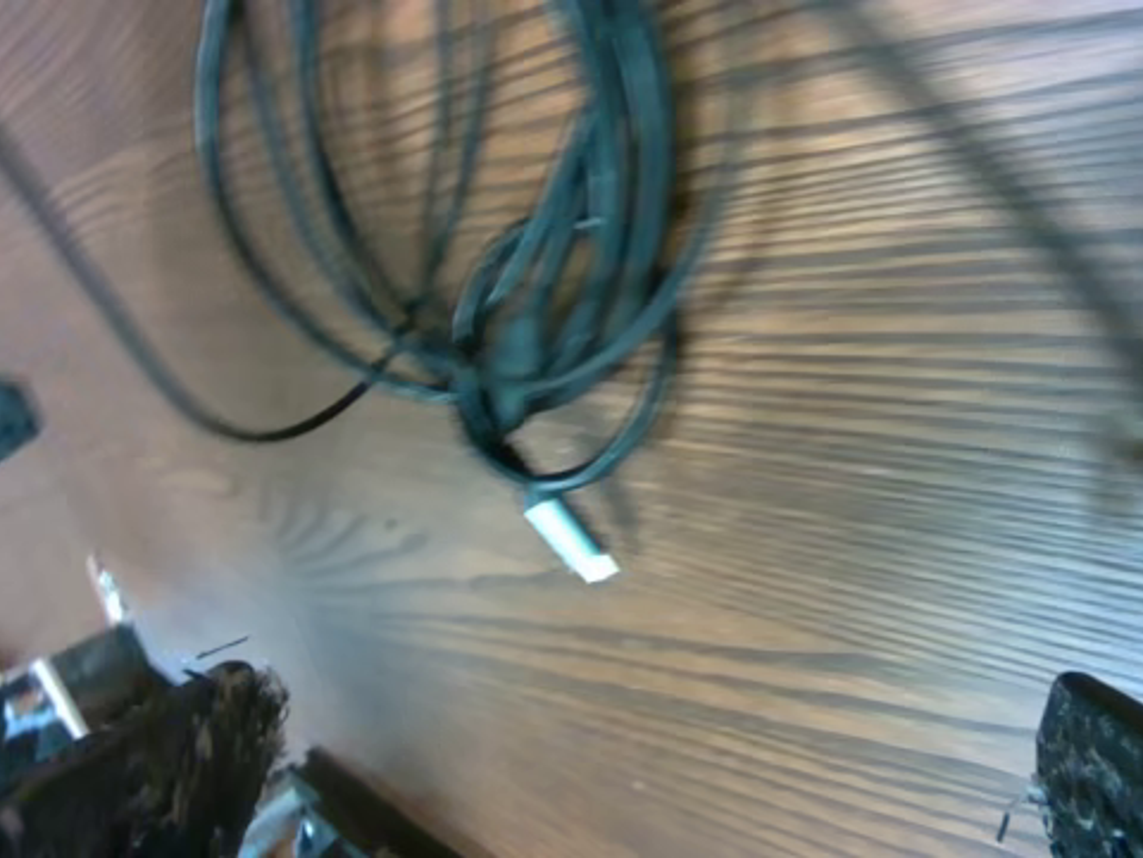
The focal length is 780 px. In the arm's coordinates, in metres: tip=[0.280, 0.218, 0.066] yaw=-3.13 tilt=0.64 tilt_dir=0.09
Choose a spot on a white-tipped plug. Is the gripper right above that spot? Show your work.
White-tipped plug: at (551, 515)
Spot straight below the gripper: (910, 459)
Offset right in the image ≈ -0.090 m
Offset up in the image ≈ -0.043 m
Image right, in the arm's axes = (cos(yaw), sin(yaw)) = (cos(-3.13), sin(-3.13)) = (-1.000, -0.012)
Image up, in the arm's axes = (-sin(yaw), cos(yaw)) = (0.012, -1.000)
Move = offset right × image right + offset up × image up = -0.090 × (-1.000, -0.012) + (-0.043) × (0.012, -1.000) = (0.089, 0.044) m
New position = tip + move = (0.280, 0.218) + (0.089, 0.044) = (0.369, 0.262) m
Distance to move = √(0.089² + 0.044²) = 0.099 m
Lined up (within 0.02 m)? 0.099 ≥ 0.02, so no
